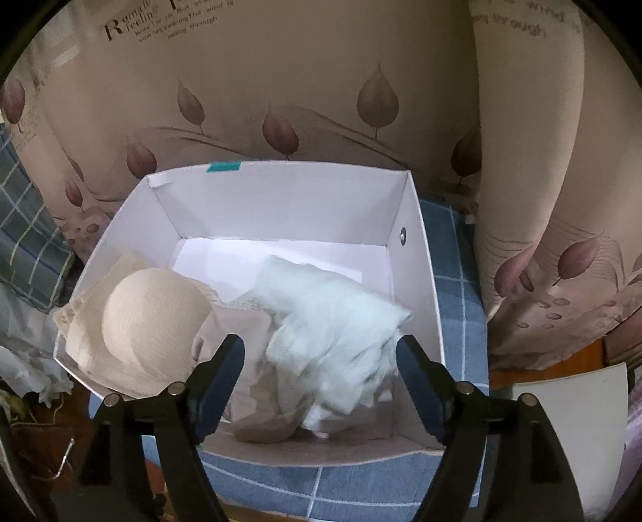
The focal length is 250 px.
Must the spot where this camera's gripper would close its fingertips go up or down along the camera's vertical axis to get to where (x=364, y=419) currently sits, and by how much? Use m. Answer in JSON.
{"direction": "down", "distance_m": 0.096}

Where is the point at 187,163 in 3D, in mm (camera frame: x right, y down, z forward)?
(-238, -198, 359)

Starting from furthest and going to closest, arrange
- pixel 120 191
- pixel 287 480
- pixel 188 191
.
pixel 120 191
pixel 188 191
pixel 287 480

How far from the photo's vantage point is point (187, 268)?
0.958ft

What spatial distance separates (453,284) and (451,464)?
0.879 ft

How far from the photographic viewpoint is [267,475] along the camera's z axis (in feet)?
0.587

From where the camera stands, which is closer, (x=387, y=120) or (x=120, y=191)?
(x=387, y=120)

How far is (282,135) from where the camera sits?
0.290 m

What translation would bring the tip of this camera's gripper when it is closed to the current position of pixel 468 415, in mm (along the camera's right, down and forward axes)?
(44, 7, -72)

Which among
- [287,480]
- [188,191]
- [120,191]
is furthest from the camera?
[120,191]

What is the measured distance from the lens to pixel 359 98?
0.220 meters

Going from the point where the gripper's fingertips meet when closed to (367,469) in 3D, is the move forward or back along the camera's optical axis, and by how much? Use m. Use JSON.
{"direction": "forward", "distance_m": 0.055}

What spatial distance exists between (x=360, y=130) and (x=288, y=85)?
103mm

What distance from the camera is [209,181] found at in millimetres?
236

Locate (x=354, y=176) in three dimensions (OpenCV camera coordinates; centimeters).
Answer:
(3.2, -9.5, 22.4)

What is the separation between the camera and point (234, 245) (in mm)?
307

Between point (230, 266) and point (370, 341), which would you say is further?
point (230, 266)

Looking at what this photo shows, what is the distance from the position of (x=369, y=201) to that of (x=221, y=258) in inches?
7.63

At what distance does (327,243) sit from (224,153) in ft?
0.744

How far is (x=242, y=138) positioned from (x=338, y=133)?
0.144m

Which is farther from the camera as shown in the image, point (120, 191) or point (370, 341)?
point (120, 191)

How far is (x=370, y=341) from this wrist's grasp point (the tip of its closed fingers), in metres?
0.064

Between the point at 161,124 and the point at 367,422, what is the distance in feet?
1.611

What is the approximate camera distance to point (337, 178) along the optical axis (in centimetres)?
22.9

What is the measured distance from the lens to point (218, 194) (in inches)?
9.87

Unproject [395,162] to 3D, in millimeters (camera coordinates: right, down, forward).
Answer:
(96, -147, 289)

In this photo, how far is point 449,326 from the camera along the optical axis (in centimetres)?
24.6
